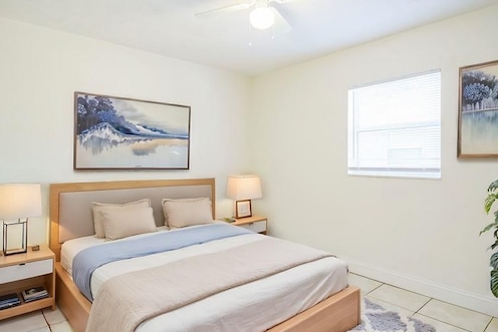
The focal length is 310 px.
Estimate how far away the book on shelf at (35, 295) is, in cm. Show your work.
Opposite edges: (22, 297), (47, 290)
True span ≈ 22.1 cm
Apparent span = √((47 - 22)² + (297 - 290)²) = 26 px
Distance = focal length · true span / apparent span = 310 · 22.1 / 26 = 263.5 cm
